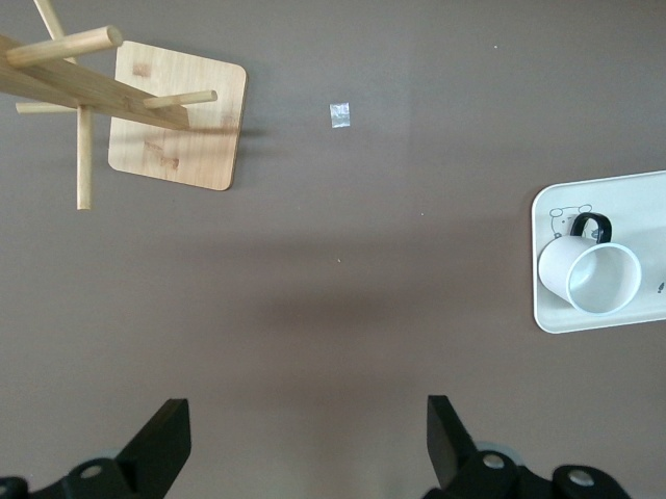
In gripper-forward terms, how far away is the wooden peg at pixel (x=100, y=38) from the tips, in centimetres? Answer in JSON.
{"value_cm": 5}
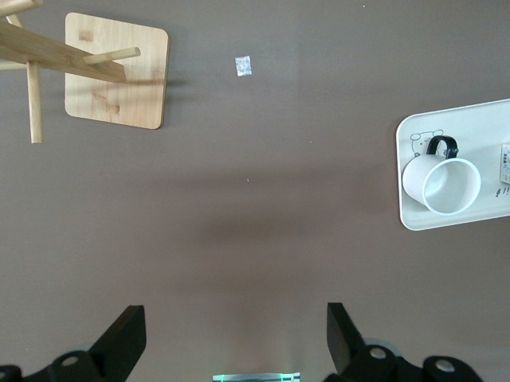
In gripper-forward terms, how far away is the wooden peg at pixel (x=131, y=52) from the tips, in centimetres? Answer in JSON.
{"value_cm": 21}
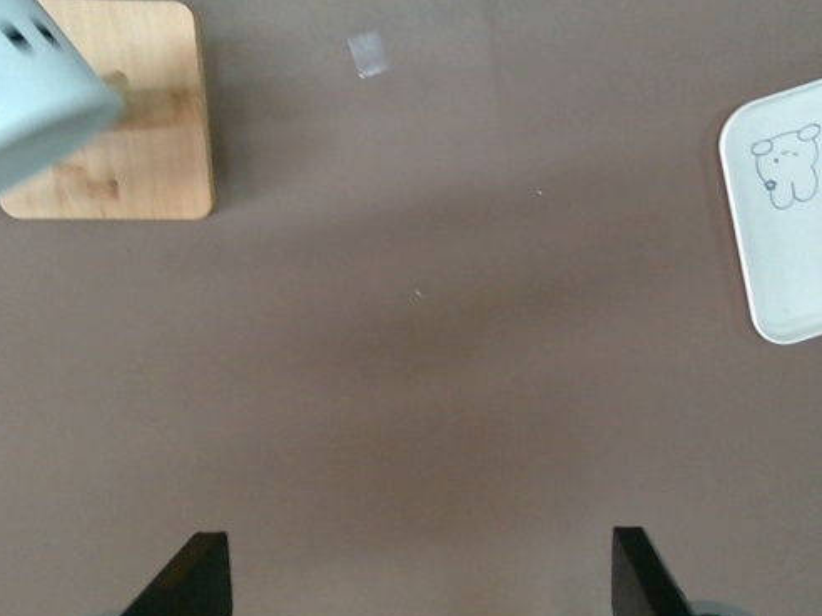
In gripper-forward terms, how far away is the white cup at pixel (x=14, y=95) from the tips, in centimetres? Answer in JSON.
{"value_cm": 8}
